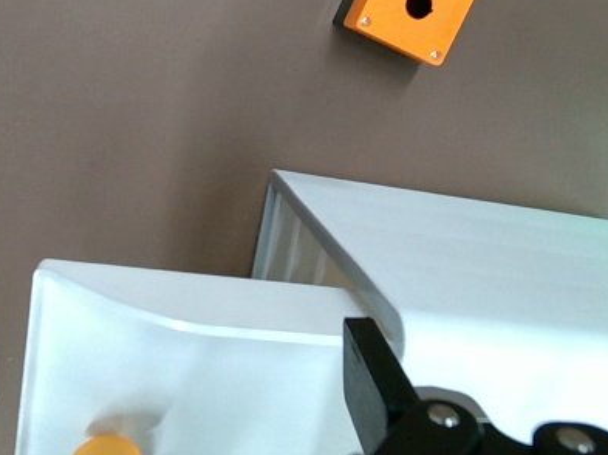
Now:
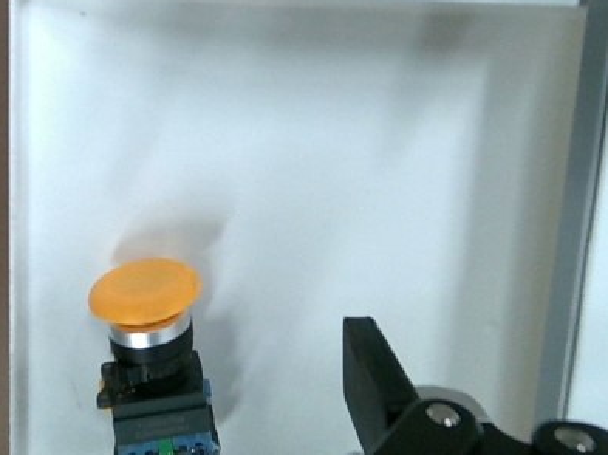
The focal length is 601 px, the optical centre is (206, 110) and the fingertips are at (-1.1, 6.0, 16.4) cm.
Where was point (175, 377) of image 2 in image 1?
out of view
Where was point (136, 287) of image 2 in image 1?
out of view
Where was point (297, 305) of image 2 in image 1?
out of view
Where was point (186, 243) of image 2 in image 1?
[137, 425]
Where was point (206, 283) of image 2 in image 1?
[147, 454]
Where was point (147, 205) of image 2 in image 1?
[113, 400]
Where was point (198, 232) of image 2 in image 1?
[146, 419]
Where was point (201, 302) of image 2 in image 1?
out of view
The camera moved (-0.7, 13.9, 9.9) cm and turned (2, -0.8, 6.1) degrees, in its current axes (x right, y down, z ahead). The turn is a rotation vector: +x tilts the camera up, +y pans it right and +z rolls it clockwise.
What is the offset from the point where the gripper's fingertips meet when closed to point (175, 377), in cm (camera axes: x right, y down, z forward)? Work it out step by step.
Same point in image 1: out of view, so can't triangulate
Depth by eye ≈ 20.1 cm
Right of the camera = (x - centre x) · depth / focal length = (175 - 206) · 20.1 / 601 = -1.0 cm
Down from the camera = (y - centre y) · depth / focal length = (377 - 110) · 20.1 / 601 = 8.9 cm
From the fingertips = (right, down, depth) - fingertips = (-1.0, 8.9, 20.1) - (-1.1, 6.0, 16.4) = (0.1, 2.9, 3.7) cm
If I closed now, would that point be between the fingertips? no
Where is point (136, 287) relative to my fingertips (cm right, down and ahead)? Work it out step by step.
Same point in image 1: out of view, so can't triangulate
Depth by eye ≈ 20.0 cm
Right of the camera = (x - centre x) · depth / focal length = (136 - 206) · 20.0 / 601 = -2.3 cm
Down from the camera = (y - centre y) · depth / focal length = (287 - 110) · 20.0 / 601 = 5.9 cm
From the fingertips = (right, down, depth) - fingertips = (-2.3, 5.9, 20.0) - (-1.1, 6.0, 16.4) = (-1.2, -0.1, 3.6) cm
If I closed now, would that point be between the fingertips? no
